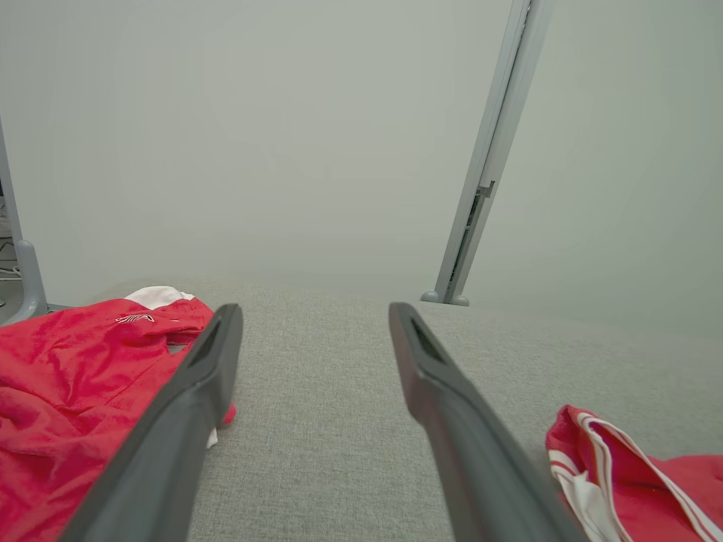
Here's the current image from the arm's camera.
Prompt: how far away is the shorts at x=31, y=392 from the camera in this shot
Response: 0.218 metres.

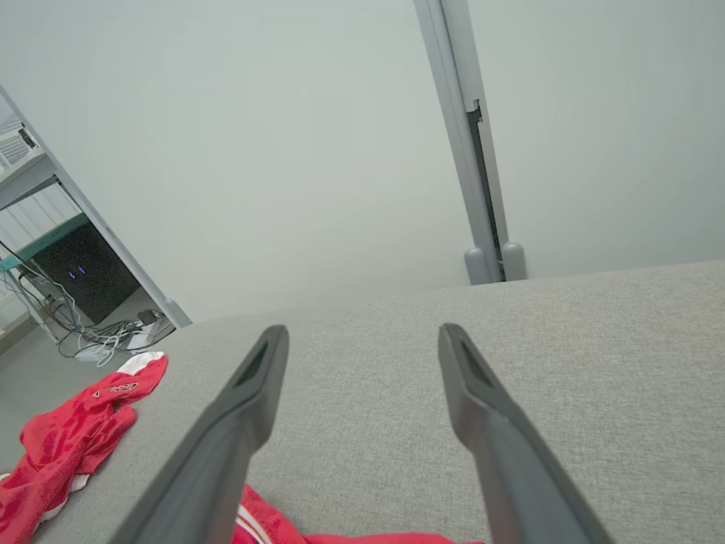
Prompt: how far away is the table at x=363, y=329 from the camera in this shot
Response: 0.427 metres.

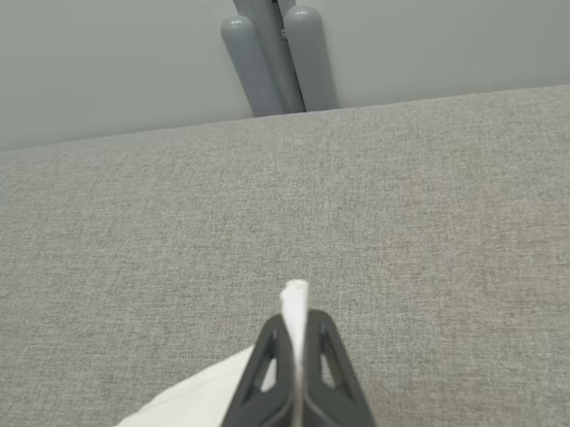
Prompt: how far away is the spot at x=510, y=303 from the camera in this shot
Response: 0.158 metres.

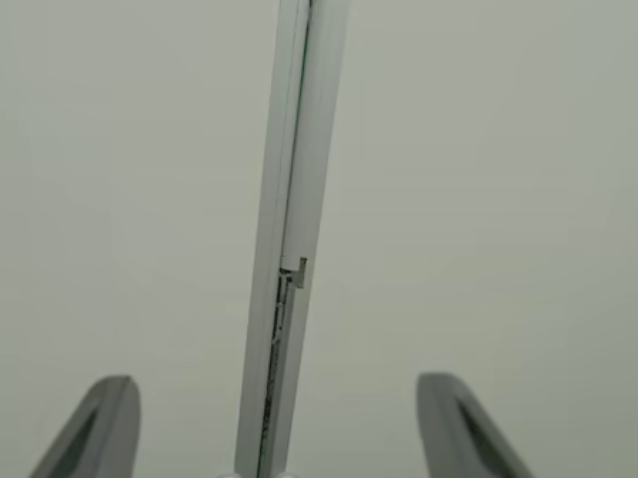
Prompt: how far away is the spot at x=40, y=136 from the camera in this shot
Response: 0.666 metres.

